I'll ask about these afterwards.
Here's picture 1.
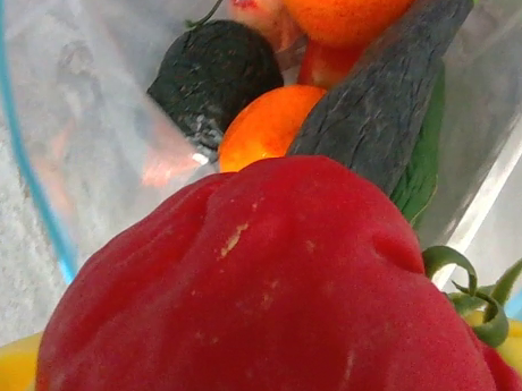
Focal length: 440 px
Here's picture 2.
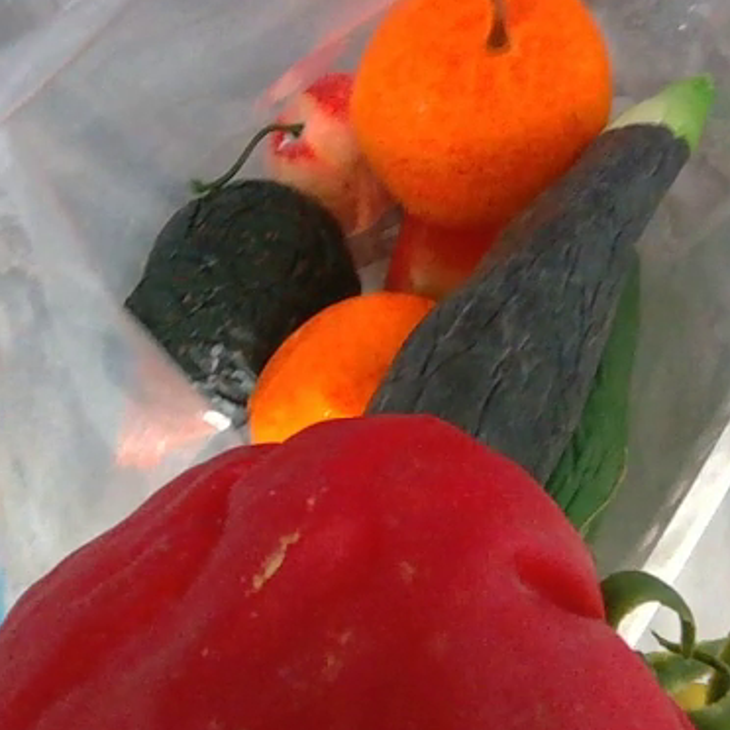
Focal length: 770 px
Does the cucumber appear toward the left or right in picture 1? Right
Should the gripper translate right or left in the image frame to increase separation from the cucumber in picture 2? Left
